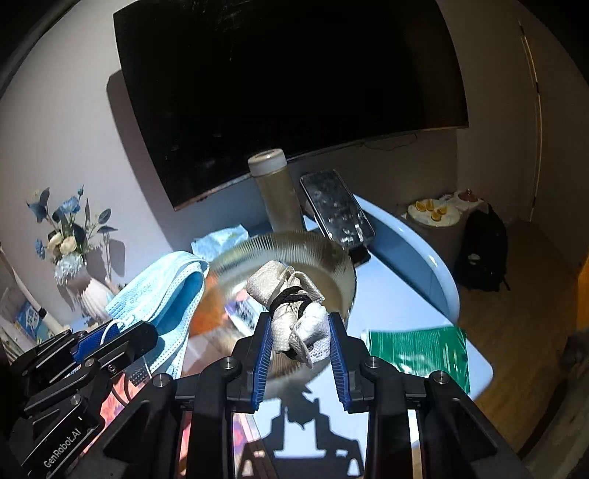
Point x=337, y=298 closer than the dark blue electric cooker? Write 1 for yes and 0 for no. No dark blue electric cooker in this image.
Along the optical axis, what's the offset from point x=328, y=245 to point x=368, y=159, in centimetres? Just the number. 25.0
What distance is the green packet from the camera at, in centimetres? Just the number. 22.6
Could you tell me how far apart point x=465, y=307 and point x=236, y=196 really are, in centimetres? Just the number. 120.7
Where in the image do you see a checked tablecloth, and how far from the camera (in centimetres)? Can't see any checked tablecloth.
Along the viewing direction, how far away is the smartphone, in centimetres? Just the number. 37.6
Can you see the white rolled cloth? Write 1 for yes and 0 for no. 1
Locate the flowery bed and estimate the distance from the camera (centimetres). Not in this picture.
